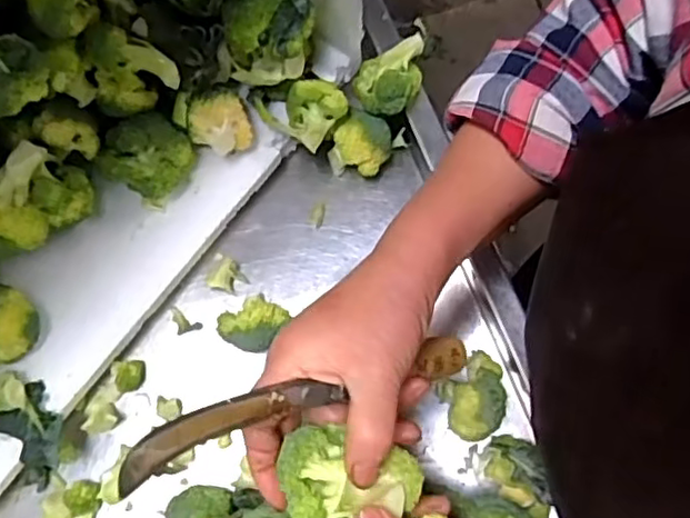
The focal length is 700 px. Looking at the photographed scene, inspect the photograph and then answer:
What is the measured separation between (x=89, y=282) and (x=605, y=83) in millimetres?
377

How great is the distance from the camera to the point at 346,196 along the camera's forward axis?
0.566 metres

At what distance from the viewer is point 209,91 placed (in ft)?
1.635

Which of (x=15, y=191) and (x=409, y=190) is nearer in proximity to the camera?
(x=15, y=191)

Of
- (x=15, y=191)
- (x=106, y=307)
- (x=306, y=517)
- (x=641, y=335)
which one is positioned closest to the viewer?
(x=641, y=335)

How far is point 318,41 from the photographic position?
545mm

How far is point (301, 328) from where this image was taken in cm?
33.5

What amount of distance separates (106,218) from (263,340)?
0.151 metres

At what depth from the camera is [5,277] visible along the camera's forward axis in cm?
50.1

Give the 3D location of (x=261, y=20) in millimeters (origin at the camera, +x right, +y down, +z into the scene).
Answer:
(-54, -156, 453)

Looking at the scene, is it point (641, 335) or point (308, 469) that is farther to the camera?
point (308, 469)

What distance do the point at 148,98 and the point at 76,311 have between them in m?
0.164

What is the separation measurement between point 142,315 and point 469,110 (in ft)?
0.934

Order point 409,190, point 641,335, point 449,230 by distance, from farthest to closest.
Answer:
point 409,190 > point 449,230 > point 641,335

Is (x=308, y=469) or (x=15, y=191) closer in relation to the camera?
(x=308, y=469)

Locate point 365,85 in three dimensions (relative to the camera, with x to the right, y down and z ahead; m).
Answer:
(0.015, -0.134, 0.533)

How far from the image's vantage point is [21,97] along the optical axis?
43.3cm

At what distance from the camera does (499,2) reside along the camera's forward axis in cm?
156.7

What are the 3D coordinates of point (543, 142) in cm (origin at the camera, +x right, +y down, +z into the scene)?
(10.2, -5.9, 35.5)

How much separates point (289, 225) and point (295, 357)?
0.244 meters

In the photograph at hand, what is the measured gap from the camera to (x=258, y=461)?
0.332 meters

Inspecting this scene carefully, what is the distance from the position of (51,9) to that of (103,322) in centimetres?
21.8

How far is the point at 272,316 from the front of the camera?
51.3cm
